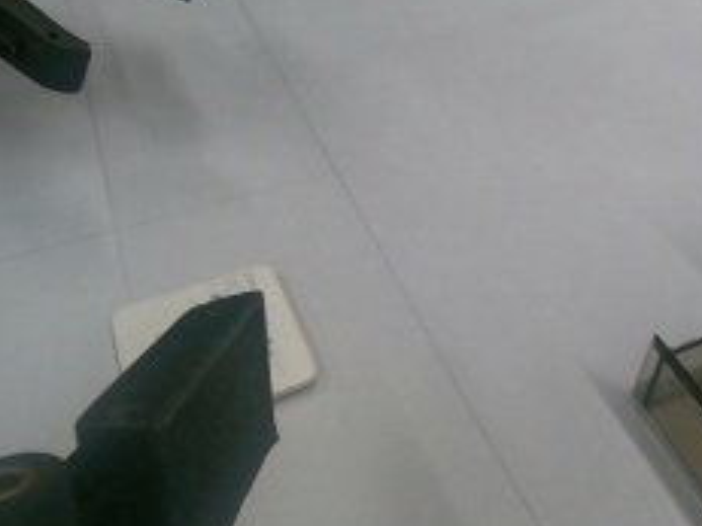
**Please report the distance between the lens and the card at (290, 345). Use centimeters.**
22.1cm

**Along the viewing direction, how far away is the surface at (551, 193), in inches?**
10.7in

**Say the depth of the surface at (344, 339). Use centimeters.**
22.7cm

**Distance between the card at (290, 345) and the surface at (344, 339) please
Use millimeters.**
19mm

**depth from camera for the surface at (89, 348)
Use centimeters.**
23.5cm

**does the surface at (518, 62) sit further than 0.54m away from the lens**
No

